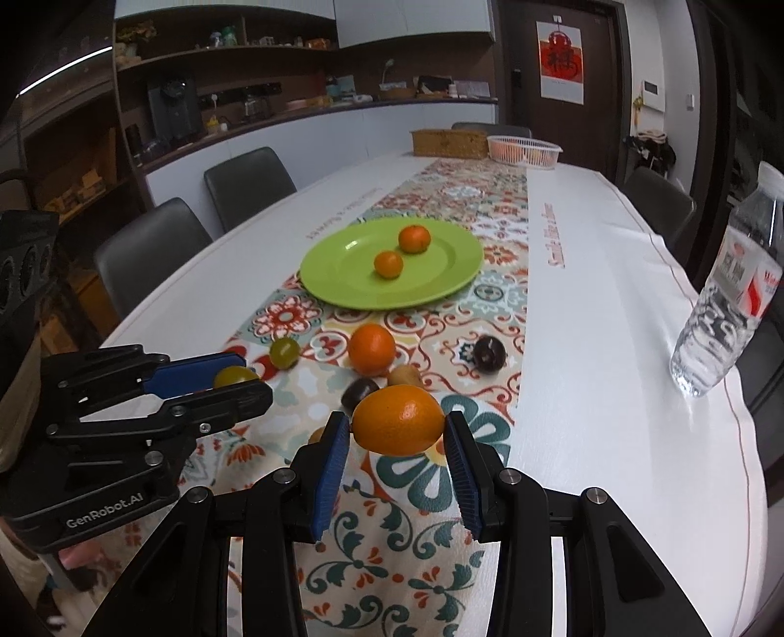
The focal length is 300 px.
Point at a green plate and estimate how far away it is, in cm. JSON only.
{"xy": [336, 270], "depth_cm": 36.1}
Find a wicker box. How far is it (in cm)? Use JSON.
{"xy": [431, 142], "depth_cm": 88.9}
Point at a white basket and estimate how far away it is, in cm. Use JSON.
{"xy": [513, 151], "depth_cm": 78.2}
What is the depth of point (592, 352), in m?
0.238
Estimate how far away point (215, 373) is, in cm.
14.1
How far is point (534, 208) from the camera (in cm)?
50.0
